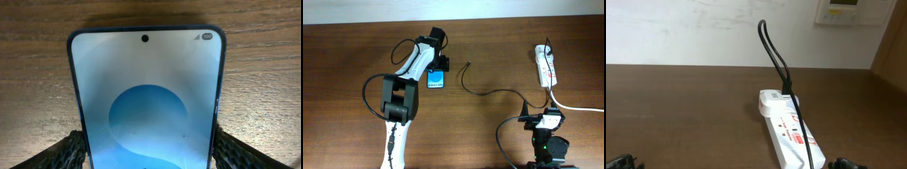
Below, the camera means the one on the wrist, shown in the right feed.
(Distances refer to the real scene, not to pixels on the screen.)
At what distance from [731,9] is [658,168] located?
42.6 centimetres

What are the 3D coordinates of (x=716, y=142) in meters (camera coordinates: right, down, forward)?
(-0.067, 0.097, 0.336)

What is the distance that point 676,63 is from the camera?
1.930 feet

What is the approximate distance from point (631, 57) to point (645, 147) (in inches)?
14.02

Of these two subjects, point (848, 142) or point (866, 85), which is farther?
point (866, 85)

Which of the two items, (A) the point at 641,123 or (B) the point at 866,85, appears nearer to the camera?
(A) the point at 641,123

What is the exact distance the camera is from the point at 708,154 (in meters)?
0.31

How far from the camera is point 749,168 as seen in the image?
29.8cm

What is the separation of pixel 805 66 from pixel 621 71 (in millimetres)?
545

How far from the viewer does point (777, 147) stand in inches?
12.65

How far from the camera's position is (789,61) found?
66.2cm

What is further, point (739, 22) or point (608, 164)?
point (739, 22)

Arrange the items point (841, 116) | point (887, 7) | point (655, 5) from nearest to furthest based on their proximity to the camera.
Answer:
point (841, 116) → point (655, 5) → point (887, 7)

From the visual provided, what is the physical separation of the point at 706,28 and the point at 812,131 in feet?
1.24

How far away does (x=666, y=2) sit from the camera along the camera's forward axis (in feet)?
1.66

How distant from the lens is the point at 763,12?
0.57 metres

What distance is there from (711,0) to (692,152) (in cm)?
39.0

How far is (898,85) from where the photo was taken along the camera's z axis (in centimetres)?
62.9

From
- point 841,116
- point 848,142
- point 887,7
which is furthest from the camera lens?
point 887,7

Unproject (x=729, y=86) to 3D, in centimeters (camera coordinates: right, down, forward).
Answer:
(-6.8, 0.6, 50.9)

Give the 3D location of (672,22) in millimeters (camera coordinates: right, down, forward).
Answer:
(-223, -166, 533)

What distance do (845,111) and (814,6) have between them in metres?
0.30

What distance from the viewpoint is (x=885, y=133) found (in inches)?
16.60
